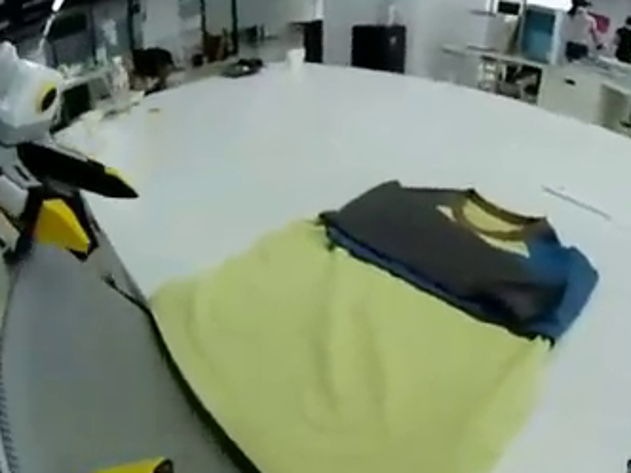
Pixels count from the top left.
I want to know how far the spot at pixel column 341, row 394 is from the camera. No need to be exact. Reply in plain English.
=> It's roughly 0.3 metres from the lens.
Depth check: which is nearer the camera, the spot at pixel column 622, row 57 or the spot at pixel column 430, row 19? Reply in plain English.
=> The spot at pixel column 430, row 19 is in front.
Camera-to-spot at pixel column 462, row 380 range? No need to be exact. Reply in plain English.
=> Roughly 0.3 metres from the viewpoint.
In this photo, does the spot at pixel column 386, row 25 lie less than 2 metres from the point the shot was taken from?
=> no
